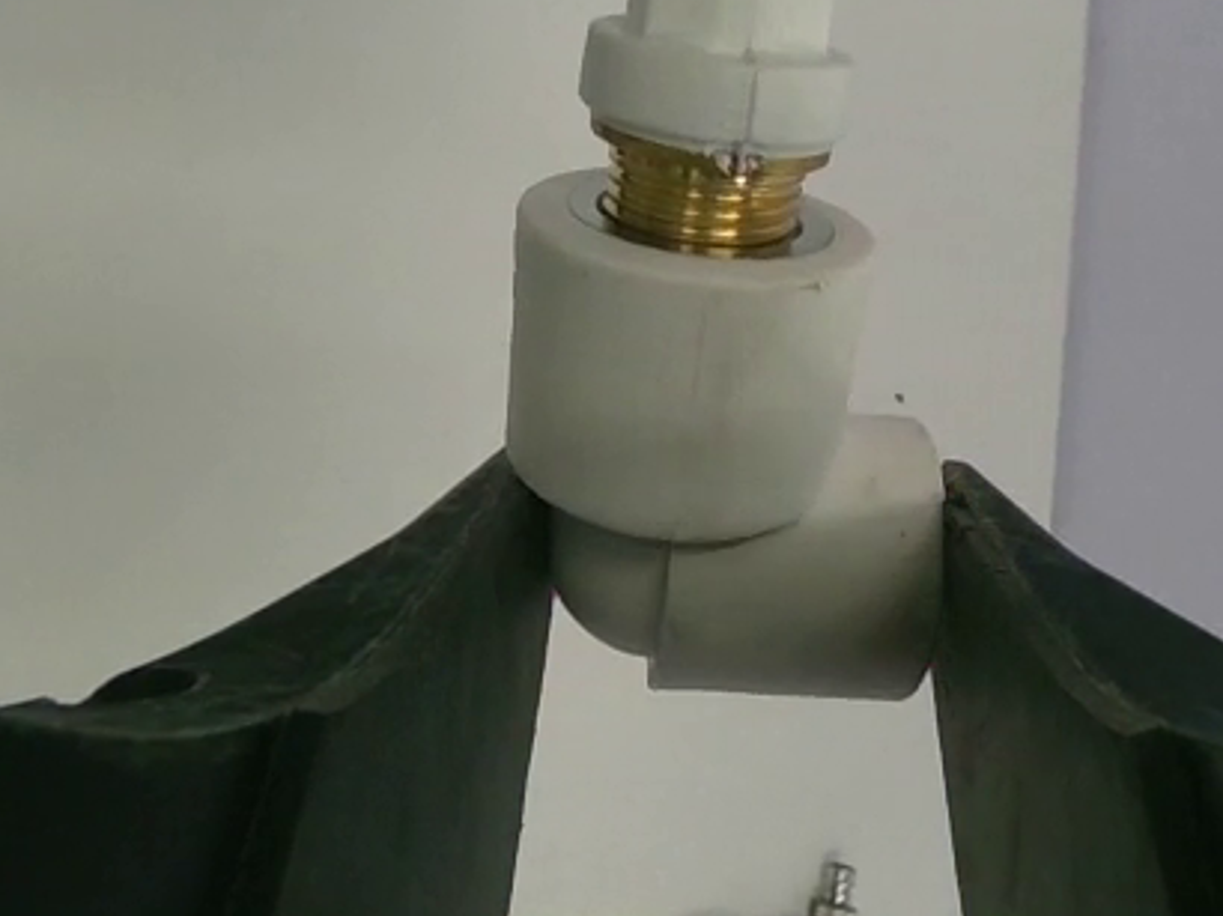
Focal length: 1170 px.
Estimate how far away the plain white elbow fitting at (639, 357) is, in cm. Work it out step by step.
Physical span: about 3.4 cm
Edges: (515, 341), (849, 386)
Apparent span = sqrt((849 - 515)^2 + (386 - 341)^2) = 337 px
Depth = focal length * physical span / apparent span = 1170 * 3.4 / 337 = 11.8 cm
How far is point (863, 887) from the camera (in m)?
0.653
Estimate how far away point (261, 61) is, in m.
0.393
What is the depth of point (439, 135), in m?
0.442
